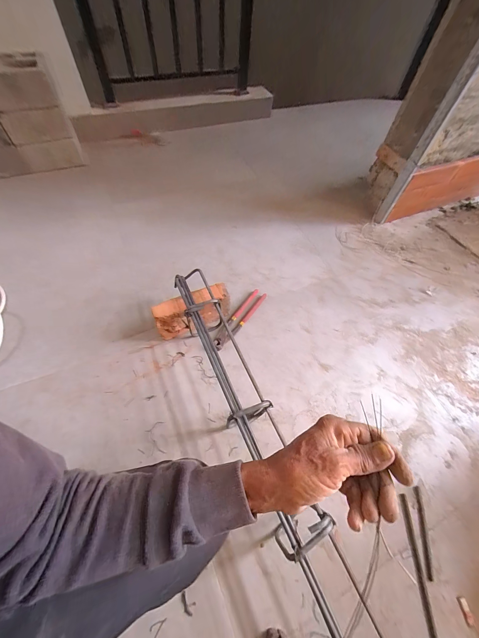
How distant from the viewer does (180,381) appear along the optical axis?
618 mm

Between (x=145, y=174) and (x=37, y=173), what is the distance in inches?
15.80

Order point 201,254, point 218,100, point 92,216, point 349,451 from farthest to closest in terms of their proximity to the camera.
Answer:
1. point 218,100
2. point 92,216
3. point 201,254
4. point 349,451

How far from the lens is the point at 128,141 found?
3.842ft

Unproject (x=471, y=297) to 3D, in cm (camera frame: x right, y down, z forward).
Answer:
(70.6, -6.6, 78.4)

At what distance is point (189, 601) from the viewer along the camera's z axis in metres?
0.420

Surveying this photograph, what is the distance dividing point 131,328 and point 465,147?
1181mm

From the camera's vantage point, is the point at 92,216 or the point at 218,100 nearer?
the point at 92,216

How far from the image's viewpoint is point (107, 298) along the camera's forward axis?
74.2 cm

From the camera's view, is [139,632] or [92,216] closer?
[139,632]

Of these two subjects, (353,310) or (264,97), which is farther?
(264,97)

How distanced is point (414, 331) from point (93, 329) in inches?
34.83

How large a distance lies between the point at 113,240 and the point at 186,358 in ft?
1.829

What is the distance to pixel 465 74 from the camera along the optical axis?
1.975 feet

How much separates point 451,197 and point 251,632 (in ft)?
4.596

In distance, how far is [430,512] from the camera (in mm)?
500

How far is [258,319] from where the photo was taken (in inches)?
27.87

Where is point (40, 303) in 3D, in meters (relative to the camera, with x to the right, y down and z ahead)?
(-0.549, -0.044, 0.710)

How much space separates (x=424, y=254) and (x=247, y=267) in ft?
2.019

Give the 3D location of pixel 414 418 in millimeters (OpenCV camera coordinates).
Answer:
(405, 232, 597)

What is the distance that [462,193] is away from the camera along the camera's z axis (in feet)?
3.349

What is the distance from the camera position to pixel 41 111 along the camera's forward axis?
0.835m

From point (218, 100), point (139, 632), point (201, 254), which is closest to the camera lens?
point (139, 632)
